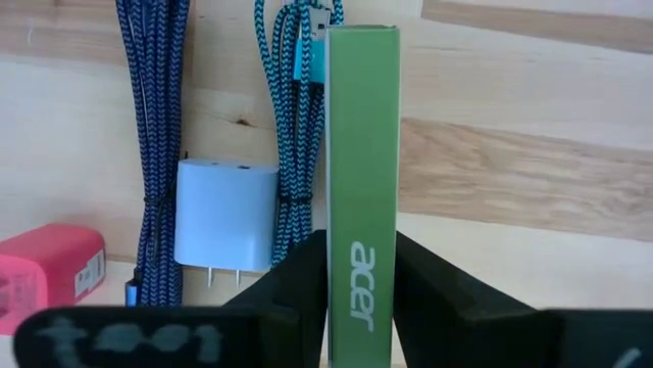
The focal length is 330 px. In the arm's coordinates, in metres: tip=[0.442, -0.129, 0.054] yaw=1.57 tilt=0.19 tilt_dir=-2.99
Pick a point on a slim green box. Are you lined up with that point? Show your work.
Slim green box: at (362, 174)
Going straight down, the gripper lands at: (359, 244)
Offset right in the image ≈ -0.002 m
Offset up in the image ≈ 0.027 m
Image right, in the arm's axes = (cos(yaw), sin(yaw)) = (cos(1.57), sin(1.57)) = (0.001, 1.000)
Image up, in the arm's axes = (-sin(yaw), cos(yaw)) = (-1.000, 0.001)
Move = offset right × image right + offset up × image up = -0.002 × (0.001, 1.000) + 0.027 × (-1.000, 0.001) = (-0.027, -0.002) m
Goal = tip + move = (0.442, -0.129) + (-0.027, -0.002) = (0.415, -0.131) m
Distance to move = √((-0.027)² + (-0.002)²) = 0.027 m
Lined up (within 0.02 m)? 0.027 ≥ 0.02, so no
